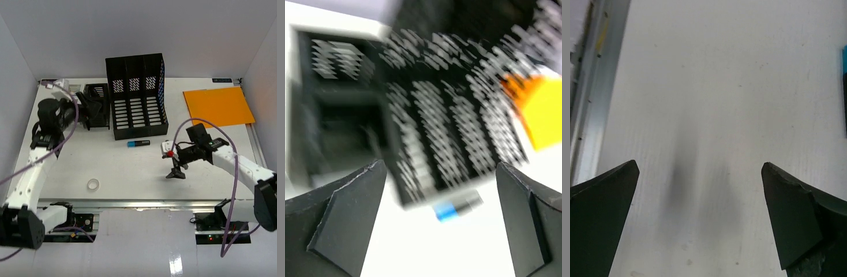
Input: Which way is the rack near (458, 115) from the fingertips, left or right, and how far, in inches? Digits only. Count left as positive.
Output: -1.1
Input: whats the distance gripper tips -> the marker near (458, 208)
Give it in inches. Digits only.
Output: 12.7
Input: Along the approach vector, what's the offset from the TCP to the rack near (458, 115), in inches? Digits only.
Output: 12.0
